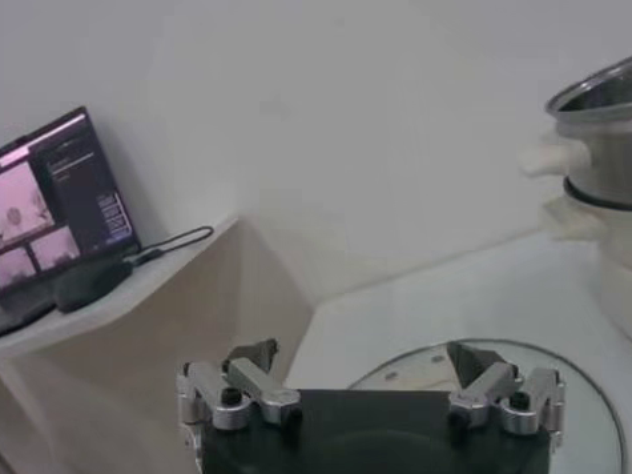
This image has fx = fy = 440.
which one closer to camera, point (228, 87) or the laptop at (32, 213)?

Point (228, 87).

